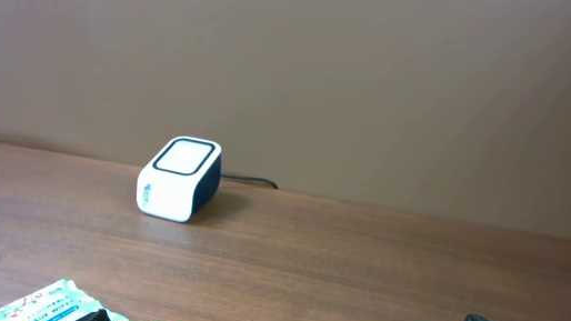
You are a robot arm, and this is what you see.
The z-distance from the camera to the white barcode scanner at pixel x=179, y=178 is 0.495 m.
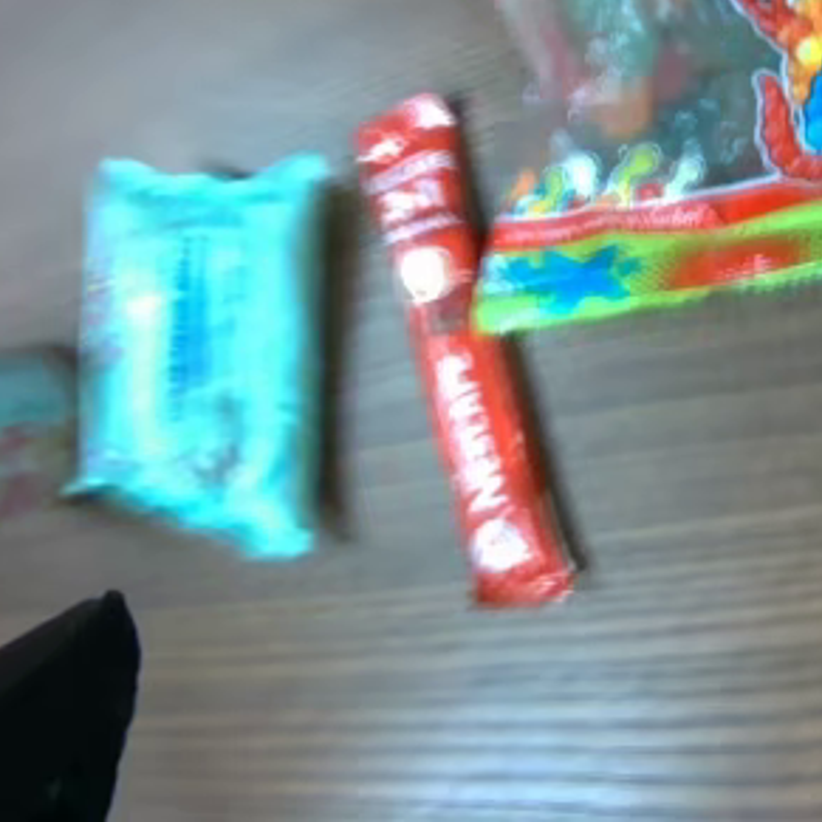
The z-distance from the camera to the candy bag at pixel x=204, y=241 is 0.278 m.
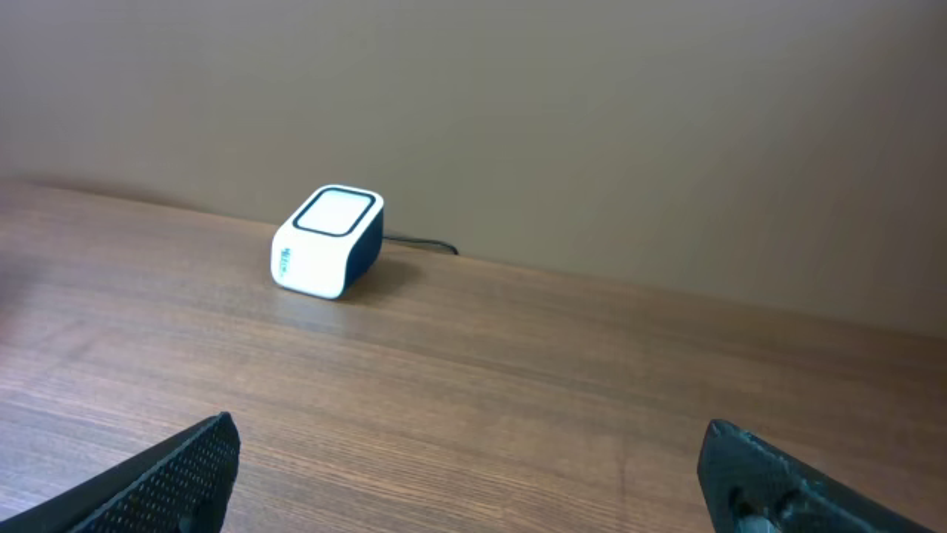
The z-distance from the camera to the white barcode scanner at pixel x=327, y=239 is 0.497 m.
